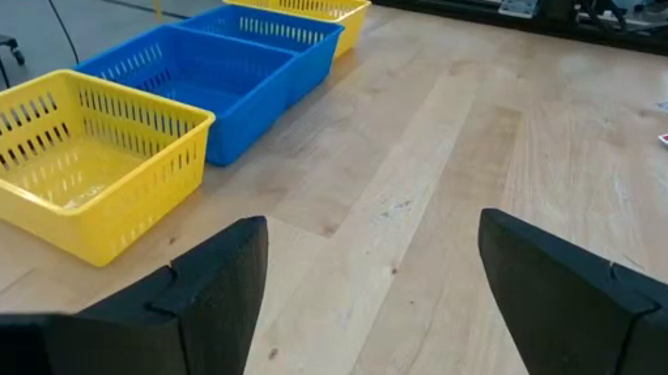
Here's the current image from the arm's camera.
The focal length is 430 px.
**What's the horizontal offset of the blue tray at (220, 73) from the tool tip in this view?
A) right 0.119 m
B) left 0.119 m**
B)

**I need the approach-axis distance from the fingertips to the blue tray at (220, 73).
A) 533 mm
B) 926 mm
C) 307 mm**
C)

